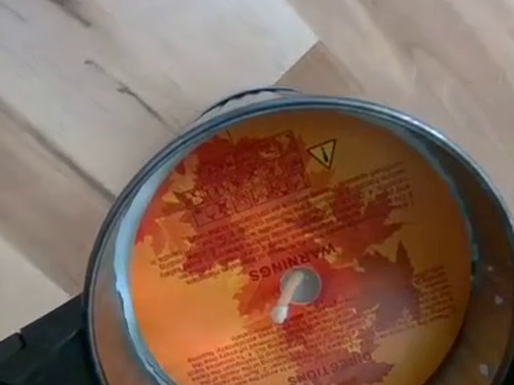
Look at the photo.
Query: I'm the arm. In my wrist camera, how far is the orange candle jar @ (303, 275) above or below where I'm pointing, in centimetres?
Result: 1.3 cm up
